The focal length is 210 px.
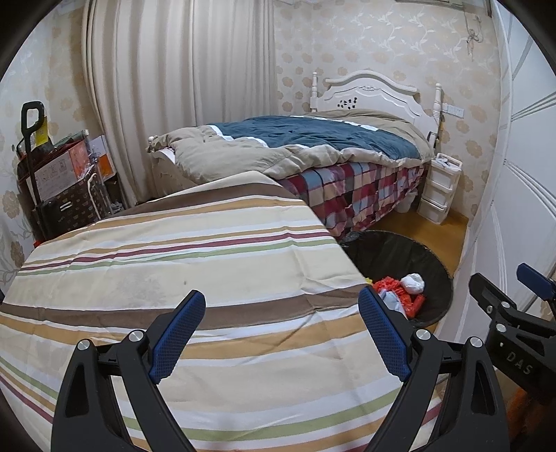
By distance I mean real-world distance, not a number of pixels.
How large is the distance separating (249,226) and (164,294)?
178 mm

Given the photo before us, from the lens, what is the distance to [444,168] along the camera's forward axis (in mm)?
1260

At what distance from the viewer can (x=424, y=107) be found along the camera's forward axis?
54.84 inches

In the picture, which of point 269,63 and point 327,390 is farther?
point 269,63

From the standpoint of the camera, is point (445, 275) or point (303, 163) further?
point (303, 163)

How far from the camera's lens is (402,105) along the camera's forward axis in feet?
4.999

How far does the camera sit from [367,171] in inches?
32.45

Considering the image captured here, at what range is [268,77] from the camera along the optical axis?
2.002 m

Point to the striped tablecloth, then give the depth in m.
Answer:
(174, 257), 0.290 m

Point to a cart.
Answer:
[59,188]

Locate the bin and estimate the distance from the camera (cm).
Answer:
(431, 264), 38.9 cm

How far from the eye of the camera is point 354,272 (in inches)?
10.46

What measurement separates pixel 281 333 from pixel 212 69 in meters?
2.274

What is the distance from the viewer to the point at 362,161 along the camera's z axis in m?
0.761

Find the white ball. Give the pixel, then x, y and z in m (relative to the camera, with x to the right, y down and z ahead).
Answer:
(413, 282), at (0.291, 0.106, 0.389)

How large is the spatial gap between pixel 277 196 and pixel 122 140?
5.806 ft

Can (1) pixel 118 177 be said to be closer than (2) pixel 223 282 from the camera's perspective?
No

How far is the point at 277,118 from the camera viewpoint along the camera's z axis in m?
1.746

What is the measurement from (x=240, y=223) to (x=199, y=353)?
9.08 inches

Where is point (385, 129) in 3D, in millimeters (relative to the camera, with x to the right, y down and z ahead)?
(864, -844, 1420)

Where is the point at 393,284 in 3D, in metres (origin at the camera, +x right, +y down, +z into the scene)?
(0.253, 0.112, 0.414)
